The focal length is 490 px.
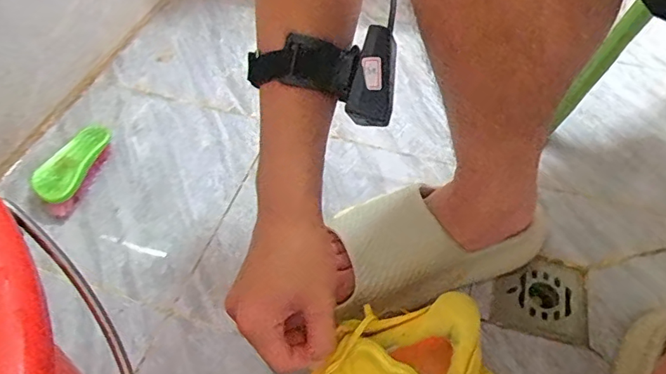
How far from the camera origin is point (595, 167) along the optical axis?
675mm

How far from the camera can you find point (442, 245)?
499 millimetres

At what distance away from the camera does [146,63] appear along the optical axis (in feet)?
2.71

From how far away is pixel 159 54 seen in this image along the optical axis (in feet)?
2.77

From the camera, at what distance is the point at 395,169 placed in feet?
2.19

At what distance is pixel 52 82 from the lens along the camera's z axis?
0.72 m

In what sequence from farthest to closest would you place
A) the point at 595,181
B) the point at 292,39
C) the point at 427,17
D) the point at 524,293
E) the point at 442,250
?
the point at 595,181
the point at 524,293
the point at 442,250
the point at 292,39
the point at 427,17

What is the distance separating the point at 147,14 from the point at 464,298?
79.1 centimetres

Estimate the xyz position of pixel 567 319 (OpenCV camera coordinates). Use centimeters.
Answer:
(25.5, 14.4, 53.7)

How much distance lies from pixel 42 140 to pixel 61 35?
0.16 meters

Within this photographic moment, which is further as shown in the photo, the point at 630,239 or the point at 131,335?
the point at 630,239

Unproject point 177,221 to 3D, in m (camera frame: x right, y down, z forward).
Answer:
(-0.191, 0.042, 0.608)

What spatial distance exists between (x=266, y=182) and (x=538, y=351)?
34.7cm

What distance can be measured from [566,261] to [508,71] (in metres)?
0.34

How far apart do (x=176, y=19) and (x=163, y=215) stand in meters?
0.48

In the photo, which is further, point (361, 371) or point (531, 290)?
point (531, 290)

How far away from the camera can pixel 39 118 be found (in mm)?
691

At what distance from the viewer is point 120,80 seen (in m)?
0.78

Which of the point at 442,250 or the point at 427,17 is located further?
the point at 442,250

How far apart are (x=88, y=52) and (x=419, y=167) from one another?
545mm

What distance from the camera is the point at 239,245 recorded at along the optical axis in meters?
0.59

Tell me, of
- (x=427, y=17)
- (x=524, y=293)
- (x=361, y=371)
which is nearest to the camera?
(x=427, y=17)

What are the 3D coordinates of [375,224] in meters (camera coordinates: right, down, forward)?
(0.044, 0.039, 0.513)
